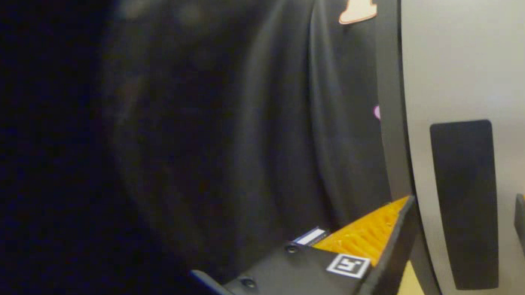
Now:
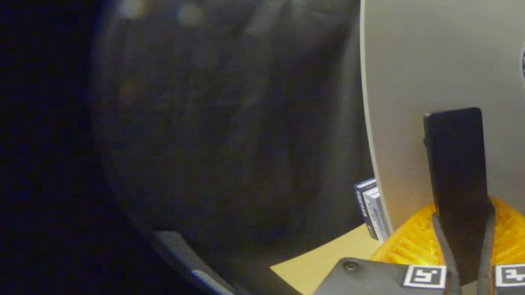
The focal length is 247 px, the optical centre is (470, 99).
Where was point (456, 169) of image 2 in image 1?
moved
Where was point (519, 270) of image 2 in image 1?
on the gripper
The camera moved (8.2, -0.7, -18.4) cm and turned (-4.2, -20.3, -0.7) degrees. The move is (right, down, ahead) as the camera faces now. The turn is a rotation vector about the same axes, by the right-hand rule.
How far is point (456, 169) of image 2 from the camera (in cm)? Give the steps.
In image 1: it moved, so can't triangulate
Depth ≈ 11.5 cm
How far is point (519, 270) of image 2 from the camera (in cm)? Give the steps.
In image 1: it moves with the camera, so can't triangulate
Depth ≈ 6.2 cm
